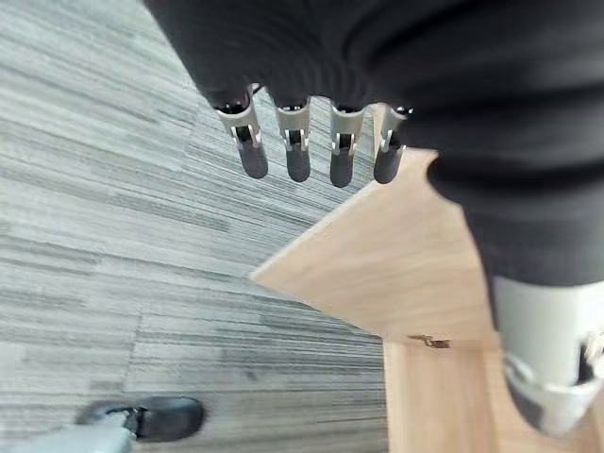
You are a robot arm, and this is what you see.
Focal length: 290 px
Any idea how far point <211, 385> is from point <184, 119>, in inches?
24.5in

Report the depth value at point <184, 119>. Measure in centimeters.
73.9cm

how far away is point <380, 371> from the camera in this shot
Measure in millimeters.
816mm

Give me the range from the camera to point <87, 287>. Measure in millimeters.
532mm

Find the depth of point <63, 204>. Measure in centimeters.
55.4cm

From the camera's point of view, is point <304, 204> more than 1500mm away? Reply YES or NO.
NO

